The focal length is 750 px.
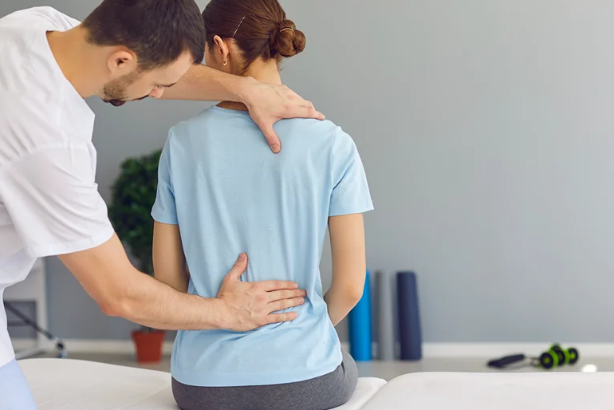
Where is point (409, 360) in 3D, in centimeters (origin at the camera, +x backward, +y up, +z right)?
(-413, -85, 56)

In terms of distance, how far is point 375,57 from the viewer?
4299mm

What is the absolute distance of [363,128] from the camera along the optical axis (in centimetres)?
432

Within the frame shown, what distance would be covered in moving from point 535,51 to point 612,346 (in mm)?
1661

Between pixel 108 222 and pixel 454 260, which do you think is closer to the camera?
pixel 108 222

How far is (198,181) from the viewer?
5.16ft

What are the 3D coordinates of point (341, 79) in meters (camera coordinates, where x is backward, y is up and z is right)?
(-4.34, 0.73, 0.20)

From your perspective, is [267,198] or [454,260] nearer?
[267,198]

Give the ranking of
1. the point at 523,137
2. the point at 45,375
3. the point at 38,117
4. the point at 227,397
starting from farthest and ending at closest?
the point at 523,137
the point at 45,375
the point at 227,397
the point at 38,117

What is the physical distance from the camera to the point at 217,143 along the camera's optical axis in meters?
1.57

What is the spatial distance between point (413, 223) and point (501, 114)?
2.55 feet

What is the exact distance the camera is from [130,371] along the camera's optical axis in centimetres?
194

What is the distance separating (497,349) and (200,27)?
3.28 m

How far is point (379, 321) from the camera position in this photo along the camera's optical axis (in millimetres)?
4193

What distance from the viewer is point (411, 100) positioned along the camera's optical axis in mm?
4255

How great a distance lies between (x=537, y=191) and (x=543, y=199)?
53mm

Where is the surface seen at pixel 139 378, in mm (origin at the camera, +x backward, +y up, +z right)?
(-1885, -436, -422)

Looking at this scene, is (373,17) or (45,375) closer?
(45,375)

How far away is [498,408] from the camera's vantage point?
1.46 meters

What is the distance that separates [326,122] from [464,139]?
2.74 m

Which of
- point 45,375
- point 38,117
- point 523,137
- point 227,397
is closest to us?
point 38,117

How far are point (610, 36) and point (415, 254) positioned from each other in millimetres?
1585

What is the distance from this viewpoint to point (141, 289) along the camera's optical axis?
4.53 feet
